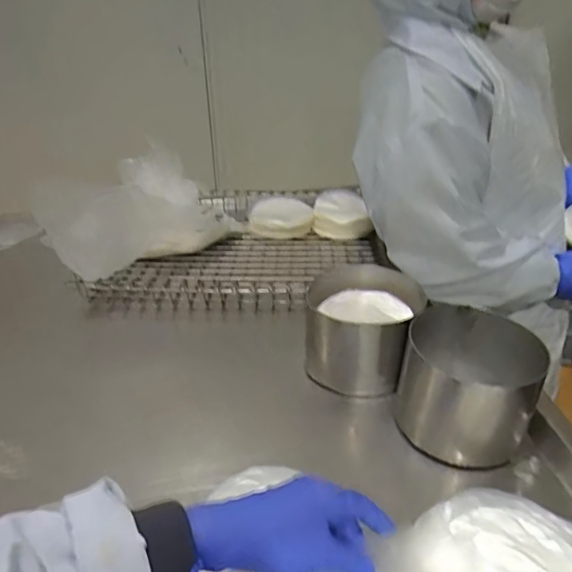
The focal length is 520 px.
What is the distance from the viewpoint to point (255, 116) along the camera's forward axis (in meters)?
1.03

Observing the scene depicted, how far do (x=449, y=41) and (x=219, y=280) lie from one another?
49.2cm

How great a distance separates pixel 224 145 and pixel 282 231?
0.705 ft

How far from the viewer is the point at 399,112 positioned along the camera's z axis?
687mm

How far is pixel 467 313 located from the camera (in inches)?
24.24

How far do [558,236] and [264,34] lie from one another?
1.816 feet

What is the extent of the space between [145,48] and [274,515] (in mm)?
470

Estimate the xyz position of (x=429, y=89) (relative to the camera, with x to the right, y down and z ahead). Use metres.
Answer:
(0.192, -0.264, 0.700)

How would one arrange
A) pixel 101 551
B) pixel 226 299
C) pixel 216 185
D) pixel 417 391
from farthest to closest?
1. pixel 216 185
2. pixel 226 299
3. pixel 417 391
4. pixel 101 551

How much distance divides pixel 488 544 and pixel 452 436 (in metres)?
0.12

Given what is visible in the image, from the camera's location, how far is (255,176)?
4.145 ft

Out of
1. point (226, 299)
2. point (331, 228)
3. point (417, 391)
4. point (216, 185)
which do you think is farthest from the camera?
point (216, 185)

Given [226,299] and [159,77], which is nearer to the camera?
[159,77]

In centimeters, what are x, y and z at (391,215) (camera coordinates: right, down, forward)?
(15.3, -10.3, 76.0)

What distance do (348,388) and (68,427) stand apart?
0.36 metres

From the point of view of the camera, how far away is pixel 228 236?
994mm

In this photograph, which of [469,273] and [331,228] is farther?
[331,228]

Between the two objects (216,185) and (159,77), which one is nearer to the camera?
(159,77)

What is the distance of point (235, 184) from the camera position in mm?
1246

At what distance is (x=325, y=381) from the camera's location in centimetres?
65.5

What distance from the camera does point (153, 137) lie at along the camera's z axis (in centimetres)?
84.5

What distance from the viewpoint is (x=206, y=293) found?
818mm

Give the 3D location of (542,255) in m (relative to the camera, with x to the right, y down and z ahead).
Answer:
(0.375, -0.045, 0.761)
